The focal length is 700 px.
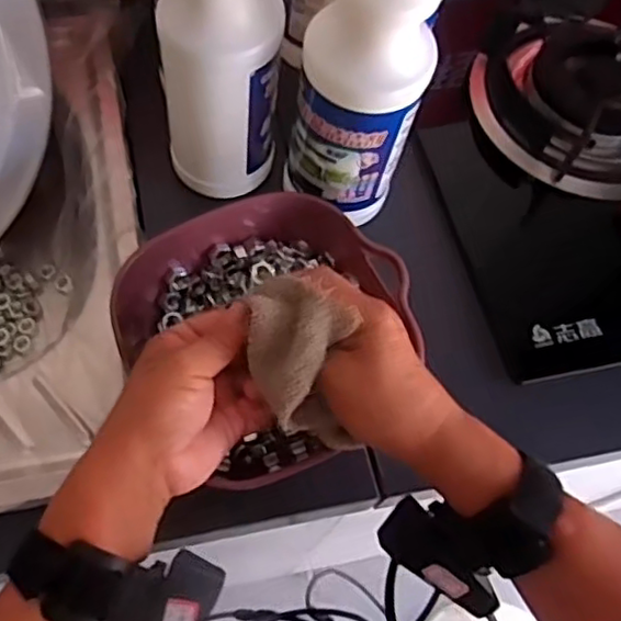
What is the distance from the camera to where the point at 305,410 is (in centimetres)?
40.1

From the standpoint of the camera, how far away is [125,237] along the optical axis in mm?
526

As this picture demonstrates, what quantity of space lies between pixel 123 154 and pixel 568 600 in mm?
432

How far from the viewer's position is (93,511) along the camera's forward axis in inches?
13.26

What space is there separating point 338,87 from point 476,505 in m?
0.25

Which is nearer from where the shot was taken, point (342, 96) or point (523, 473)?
point (523, 473)

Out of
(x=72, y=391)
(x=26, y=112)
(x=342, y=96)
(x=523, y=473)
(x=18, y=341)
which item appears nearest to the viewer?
(x=523, y=473)

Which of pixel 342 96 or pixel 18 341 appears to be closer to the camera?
pixel 342 96

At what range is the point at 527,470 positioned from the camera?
1.210 feet

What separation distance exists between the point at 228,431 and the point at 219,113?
0.723 ft

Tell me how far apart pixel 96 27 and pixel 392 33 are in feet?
1.03

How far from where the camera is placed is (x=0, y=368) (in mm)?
606

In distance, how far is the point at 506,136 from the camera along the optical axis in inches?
24.37

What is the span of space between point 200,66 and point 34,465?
11.18 inches

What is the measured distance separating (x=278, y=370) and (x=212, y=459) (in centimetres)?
6.5

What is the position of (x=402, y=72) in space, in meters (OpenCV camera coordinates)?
(0.055, -0.146, 0.426)

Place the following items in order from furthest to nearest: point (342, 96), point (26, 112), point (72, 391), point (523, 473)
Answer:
point (26, 112) → point (72, 391) → point (342, 96) → point (523, 473)

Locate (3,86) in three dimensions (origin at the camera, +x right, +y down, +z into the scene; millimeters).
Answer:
(-246, -180, 529)

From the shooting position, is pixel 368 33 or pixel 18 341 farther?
pixel 18 341

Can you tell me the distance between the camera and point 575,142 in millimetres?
580

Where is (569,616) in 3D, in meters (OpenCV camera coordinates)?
(0.128, 0.152, 0.371)

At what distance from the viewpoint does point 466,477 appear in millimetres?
365

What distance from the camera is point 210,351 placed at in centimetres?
37.9
